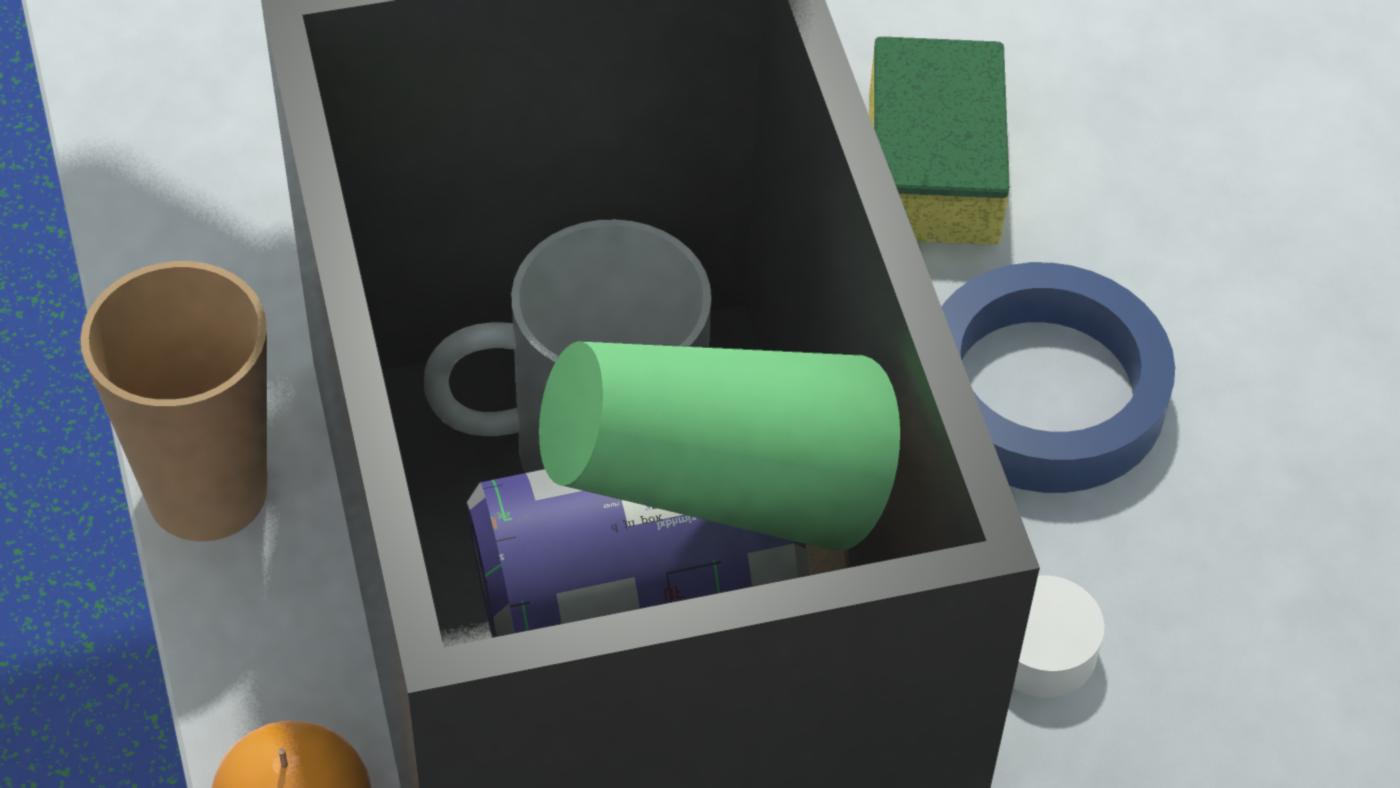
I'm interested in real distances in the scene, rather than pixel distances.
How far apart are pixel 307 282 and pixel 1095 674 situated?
1.135 feet

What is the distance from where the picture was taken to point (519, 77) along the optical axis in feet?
3.464

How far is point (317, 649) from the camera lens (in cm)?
109.9

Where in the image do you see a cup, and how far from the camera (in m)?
(180, 356), 1.112 m

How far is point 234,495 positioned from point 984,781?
0.328 meters

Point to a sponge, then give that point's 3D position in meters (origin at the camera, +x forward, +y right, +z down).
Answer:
[944, 134], at (1.219, 0.107, -0.114)

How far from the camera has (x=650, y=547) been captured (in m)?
0.975

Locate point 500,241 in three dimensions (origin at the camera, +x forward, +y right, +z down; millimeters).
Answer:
(1130, -81, -62)

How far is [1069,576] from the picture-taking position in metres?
1.128

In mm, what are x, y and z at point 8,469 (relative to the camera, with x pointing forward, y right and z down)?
(1875, -467, 51)

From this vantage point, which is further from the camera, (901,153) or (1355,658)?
(901,153)

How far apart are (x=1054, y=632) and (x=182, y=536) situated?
353 mm

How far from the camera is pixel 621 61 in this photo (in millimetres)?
1063

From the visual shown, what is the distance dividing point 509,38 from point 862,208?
0.166 metres

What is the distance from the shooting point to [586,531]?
38.34 inches

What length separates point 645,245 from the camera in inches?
43.56

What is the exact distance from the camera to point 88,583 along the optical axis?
182.2cm

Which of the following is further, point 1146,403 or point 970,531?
point 1146,403

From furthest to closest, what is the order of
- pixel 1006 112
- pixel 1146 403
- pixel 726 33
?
pixel 1006 112, pixel 1146 403, pixel 726 33
